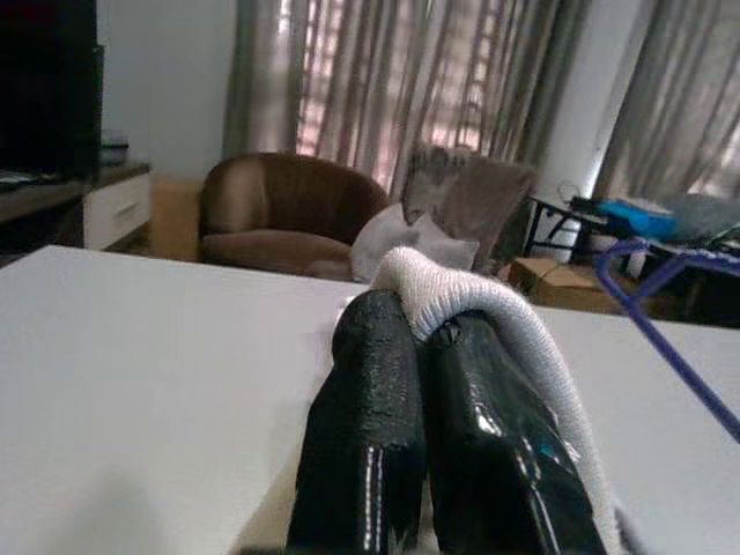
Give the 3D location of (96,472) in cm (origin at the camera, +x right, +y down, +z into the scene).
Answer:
(-16.1, 11.3, 27.2)

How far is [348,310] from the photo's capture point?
0.09 meters

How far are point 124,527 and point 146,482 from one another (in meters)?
0.03

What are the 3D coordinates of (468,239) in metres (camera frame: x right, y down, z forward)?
(0.291, -0.115, 1.423)

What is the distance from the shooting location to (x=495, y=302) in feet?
0.26

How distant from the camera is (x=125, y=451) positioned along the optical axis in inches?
11.44

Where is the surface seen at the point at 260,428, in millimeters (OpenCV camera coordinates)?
(-79, 106, 332)

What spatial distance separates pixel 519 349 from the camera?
83mm

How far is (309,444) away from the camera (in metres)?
0.07

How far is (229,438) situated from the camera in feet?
1.04

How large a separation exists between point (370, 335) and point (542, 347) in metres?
0.03

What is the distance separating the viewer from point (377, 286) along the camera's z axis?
0.328ft

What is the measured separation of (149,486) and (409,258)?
253 millimetres

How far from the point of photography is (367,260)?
4.311ft

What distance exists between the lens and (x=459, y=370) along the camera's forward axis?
0.07m
